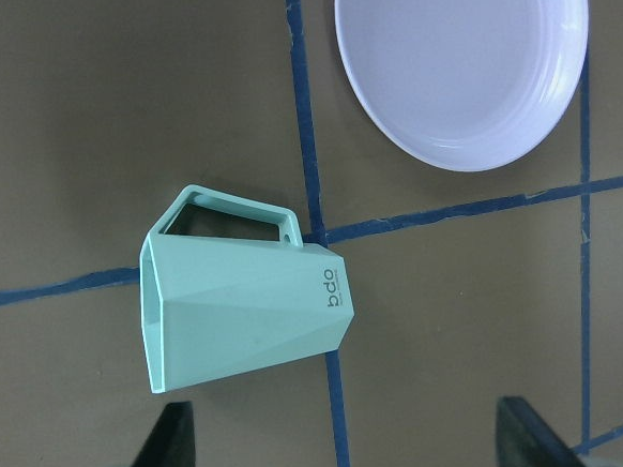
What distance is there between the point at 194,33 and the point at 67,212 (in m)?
0.125

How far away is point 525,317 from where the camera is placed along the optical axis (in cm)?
41.2

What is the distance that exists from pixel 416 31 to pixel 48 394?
0.323 meters

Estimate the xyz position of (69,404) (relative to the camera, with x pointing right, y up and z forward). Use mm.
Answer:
(-141, -100, 287)

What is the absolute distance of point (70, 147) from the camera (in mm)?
270

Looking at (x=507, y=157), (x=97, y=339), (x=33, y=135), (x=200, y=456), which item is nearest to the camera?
(x=33, y=135)

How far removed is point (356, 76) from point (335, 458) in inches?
10.52

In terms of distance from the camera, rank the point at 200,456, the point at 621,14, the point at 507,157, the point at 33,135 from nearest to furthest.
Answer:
the point at 33,135 < the point at 200,456 < the point at 507,157 < the point at 621,14

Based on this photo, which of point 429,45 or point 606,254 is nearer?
point 429,45

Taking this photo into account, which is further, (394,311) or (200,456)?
(394,311)

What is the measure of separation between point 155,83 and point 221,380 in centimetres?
18.8

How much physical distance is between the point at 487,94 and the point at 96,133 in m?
0.267

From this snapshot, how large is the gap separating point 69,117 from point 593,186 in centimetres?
40.1

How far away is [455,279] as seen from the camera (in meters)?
0.380

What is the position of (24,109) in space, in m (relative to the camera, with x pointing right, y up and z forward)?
(-0.152, 0.066, 0.260)

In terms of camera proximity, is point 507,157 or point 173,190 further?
point 507,157

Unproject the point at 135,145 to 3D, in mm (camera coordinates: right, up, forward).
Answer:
(-101, 51, 283)

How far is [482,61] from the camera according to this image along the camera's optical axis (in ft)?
1.174

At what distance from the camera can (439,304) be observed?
37.8 cm

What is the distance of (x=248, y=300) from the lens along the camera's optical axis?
0.811 ft

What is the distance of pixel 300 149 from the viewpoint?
320mm

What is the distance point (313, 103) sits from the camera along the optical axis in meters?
0.319

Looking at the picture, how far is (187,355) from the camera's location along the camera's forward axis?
0.235 meters
